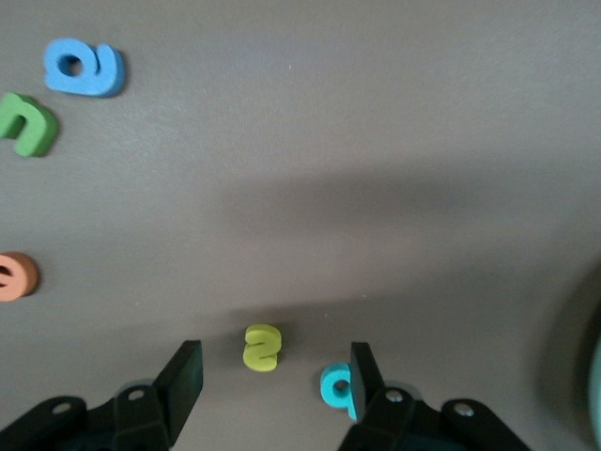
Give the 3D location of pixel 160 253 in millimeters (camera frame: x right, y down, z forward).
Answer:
(-77, 14, 195)

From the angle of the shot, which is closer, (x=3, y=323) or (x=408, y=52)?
(x=408, y=52)

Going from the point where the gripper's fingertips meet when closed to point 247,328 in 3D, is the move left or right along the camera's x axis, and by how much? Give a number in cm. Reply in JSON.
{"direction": "left", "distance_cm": 2.0}

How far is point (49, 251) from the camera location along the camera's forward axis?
0.635ft

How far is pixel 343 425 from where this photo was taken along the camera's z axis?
0.712ft

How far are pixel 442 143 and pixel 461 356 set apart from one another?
0.122 metres

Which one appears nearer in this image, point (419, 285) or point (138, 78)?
point (138, 78)

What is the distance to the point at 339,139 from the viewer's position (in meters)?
0.186

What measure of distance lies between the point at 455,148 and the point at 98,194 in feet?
0.615

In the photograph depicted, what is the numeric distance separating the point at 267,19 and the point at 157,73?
0.060 meters

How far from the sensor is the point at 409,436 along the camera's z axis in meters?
0.099

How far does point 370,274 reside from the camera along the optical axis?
199 millimetres

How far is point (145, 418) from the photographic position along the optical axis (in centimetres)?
10.1

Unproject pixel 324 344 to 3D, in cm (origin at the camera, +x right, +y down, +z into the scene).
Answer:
(1.2, 6.7, 20.7)

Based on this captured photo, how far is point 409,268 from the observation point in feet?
0.653

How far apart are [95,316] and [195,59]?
148 mm

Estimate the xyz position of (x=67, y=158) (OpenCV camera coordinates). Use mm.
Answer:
(-121, -35, 185)

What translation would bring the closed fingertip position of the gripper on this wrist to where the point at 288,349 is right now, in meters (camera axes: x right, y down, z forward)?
(0.003, 0.010, 0.043)

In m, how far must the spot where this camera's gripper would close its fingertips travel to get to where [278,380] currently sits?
0.055

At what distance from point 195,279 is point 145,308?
0.034 meters

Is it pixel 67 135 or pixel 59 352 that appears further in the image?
pixel 59 352

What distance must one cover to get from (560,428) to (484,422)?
0.564 ft

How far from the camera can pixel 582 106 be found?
184mm

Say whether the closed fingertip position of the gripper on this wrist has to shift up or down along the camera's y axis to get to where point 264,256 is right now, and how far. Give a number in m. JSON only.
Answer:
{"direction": "up", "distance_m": 0.044}

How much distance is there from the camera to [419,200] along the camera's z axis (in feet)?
0.630
